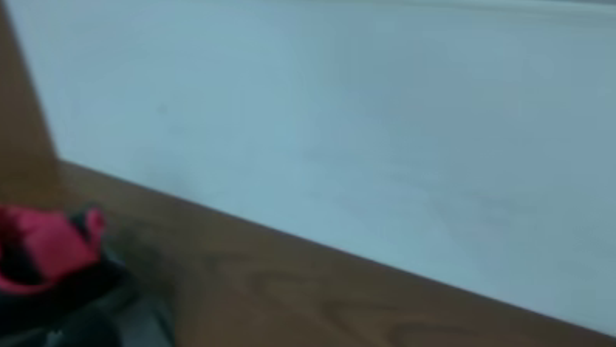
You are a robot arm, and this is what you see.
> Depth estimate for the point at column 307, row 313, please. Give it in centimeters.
62.7 centimeters.
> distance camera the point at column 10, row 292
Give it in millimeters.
515 millimeters.
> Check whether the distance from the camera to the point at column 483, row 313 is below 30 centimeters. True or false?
False.
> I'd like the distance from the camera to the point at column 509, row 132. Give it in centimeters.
50.4 centimeters.
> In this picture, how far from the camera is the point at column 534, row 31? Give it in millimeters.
448 millimeters.
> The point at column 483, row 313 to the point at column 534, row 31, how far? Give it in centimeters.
33.7 centimeters.
